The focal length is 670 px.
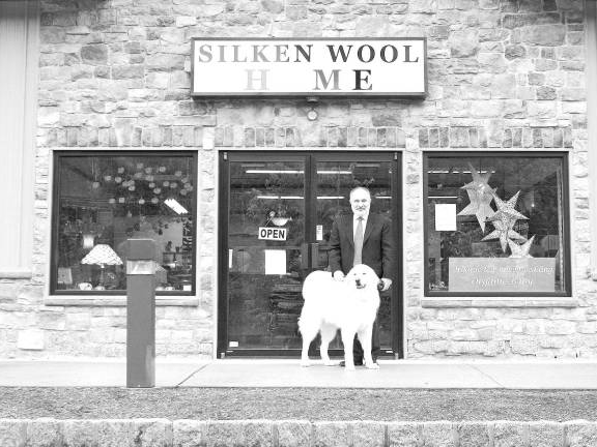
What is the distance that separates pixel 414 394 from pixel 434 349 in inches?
86.9

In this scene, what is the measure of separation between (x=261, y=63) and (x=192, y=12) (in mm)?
1114

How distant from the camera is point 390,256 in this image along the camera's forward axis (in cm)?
729

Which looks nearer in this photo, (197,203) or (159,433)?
(159,433)

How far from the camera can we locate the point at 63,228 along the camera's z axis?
8245 mm

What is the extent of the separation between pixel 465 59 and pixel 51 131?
512cm

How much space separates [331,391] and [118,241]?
3.66 m

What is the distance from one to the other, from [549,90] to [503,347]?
315 cm

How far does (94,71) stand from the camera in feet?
27.3

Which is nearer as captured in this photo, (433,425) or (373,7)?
(433,425)

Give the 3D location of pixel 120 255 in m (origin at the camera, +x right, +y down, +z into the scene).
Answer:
(-2.17, 0.39, 8.26)

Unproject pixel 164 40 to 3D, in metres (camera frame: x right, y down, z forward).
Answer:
(-1.65, -2.24, 8.29)

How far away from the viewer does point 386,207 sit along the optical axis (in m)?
8.12

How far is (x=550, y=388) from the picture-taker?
19.6ft

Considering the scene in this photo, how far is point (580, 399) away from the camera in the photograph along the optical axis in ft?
18.1

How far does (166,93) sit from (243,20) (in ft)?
4.28

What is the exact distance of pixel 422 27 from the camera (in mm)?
8202

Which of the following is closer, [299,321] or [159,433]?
[159,433]

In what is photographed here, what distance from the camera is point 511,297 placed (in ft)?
26.1

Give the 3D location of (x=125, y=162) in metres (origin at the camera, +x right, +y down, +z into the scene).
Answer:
(-2.11, -0.74, 8.26)

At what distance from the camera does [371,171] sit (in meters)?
8.13
